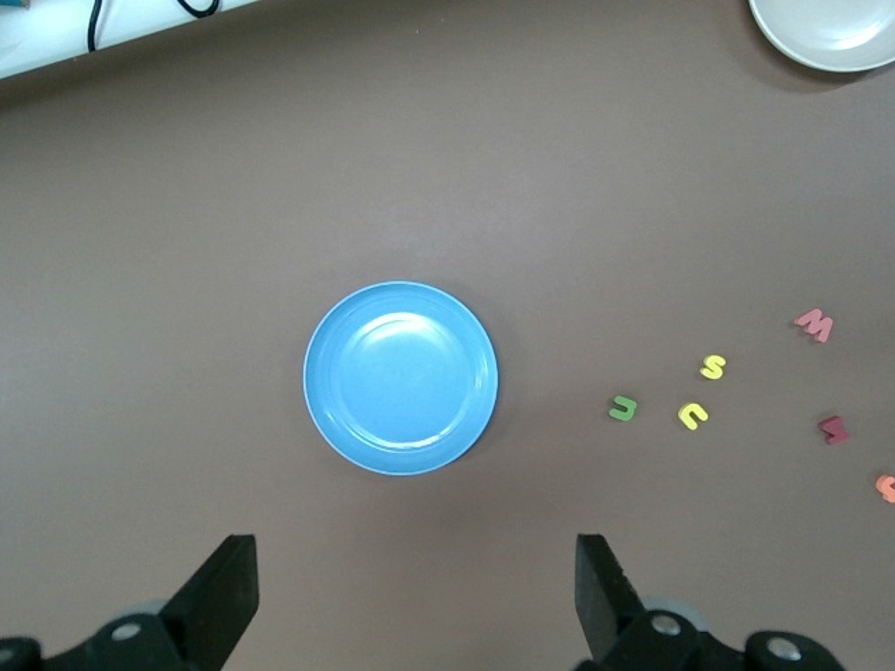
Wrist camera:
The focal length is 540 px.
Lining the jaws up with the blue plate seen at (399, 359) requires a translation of five centimetres left and one centimetre up.
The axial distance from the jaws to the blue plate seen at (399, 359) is forty centimetres.
